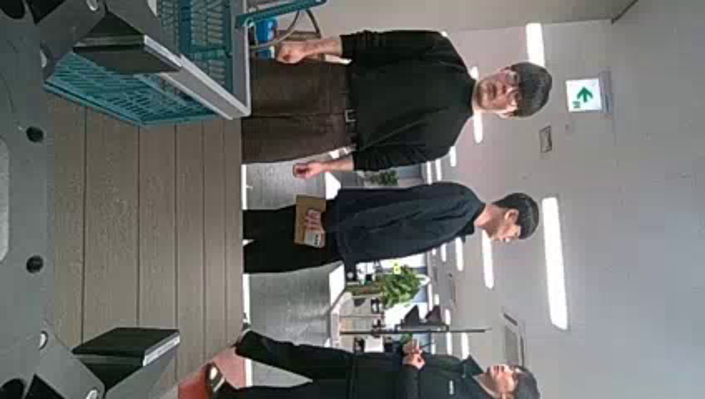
**Tell me the distance from the camera to the spot at pixel (463, 115). Use meters. Digits only.**
1.39

**Depth check: is the spot at pixel (446, 77) in front of the spot at pixel (401, 245) from the camera's point of view?**
Yes.

**Depth of the spot at pixel (310, 49) from the viewer in meters? Digits only.**
1.30

**Please report the distance between the lens and the spot at pixel (431, 123). Use meters. Digits only.**
1.37

**Between the spot at pixel (271, 127) and the spot at pixel (195, 42), what's closest to the camera?**
spot at pixel (195, 42)

**What distance is there between the spot at pixel (310, 49) and the spot at pixel (463, 115) in meters? Digits only.**
0.63

**How far from the spot at pixel (195, 42) is the spot at pixel (446, 77) in meters? Digits only.**
1.04

